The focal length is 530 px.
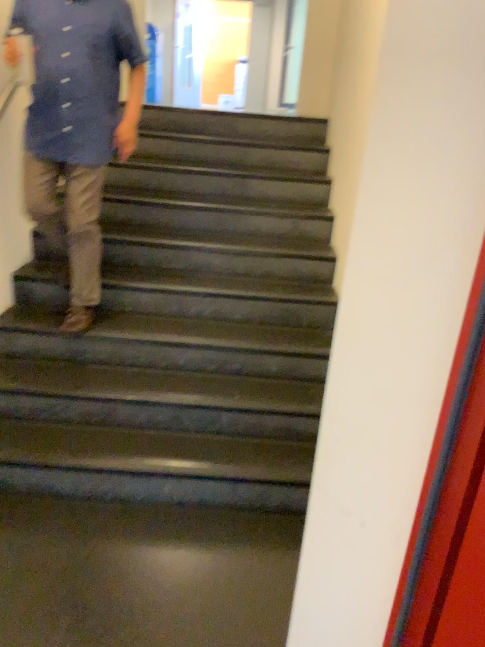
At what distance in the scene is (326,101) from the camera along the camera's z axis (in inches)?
152

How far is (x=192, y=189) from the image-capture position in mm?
3213

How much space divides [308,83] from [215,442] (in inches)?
120

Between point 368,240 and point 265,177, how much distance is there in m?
2.60

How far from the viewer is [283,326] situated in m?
2.66

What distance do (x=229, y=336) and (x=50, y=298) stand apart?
92cm

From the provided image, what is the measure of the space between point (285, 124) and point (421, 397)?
3.32 metres

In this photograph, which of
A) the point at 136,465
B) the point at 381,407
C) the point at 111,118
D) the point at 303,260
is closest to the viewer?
the point at 381,407

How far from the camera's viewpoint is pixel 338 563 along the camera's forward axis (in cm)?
101

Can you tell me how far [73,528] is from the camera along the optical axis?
79.6 inches

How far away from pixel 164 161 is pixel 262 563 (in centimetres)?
245

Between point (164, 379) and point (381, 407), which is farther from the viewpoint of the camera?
point (164, 379)

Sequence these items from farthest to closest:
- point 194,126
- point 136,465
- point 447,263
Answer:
1. point 194,126
2. point 136,465
3. point 447,263

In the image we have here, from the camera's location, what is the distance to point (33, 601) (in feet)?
5.61

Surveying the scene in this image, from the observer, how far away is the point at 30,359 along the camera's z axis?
2531 millimetres

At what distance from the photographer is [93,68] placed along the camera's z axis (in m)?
2.18

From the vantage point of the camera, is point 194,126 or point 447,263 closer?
point 447,263

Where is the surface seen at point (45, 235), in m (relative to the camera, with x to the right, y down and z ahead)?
(-1.02, -0.42, 2.77)

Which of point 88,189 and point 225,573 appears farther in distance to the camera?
point 88,189

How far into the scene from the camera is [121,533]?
2.02 metres

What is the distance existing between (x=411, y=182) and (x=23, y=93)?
7.17ft

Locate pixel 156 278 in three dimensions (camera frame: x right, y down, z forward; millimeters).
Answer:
(-454, -205, 2855)

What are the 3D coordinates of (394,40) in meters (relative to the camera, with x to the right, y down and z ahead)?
(0.22, -0.40, 0.77)
